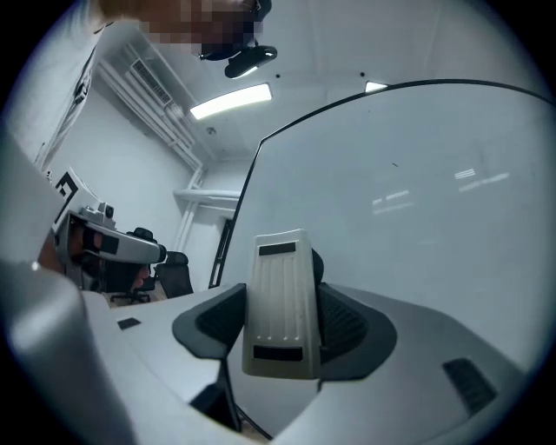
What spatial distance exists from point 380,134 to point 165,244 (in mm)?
3237

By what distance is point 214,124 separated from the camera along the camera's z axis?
6.323 ft

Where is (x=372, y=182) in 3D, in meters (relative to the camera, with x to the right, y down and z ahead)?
(0.144, -0.064, 0.180)

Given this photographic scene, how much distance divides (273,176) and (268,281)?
31.4 centimetres

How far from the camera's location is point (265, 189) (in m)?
0.358

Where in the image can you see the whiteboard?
(416,217)

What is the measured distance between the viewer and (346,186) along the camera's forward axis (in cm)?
20.8

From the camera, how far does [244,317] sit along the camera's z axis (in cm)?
8.1

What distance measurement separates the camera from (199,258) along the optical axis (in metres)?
2.236

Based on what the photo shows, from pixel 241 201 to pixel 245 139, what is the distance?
2.374 meters

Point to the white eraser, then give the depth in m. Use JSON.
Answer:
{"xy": [280, 303], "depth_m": 0.080}

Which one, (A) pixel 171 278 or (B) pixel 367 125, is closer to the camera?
(B) pixel 367 125

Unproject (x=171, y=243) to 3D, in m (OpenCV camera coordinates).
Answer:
(-2.277, 0.444, 2.245)

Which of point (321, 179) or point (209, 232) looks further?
point (209, 232)

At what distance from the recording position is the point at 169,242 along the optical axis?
2208 mm

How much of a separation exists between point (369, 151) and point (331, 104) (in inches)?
9.66

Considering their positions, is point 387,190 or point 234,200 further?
point 234,200

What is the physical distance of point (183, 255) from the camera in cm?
127.7

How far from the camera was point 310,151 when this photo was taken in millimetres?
292
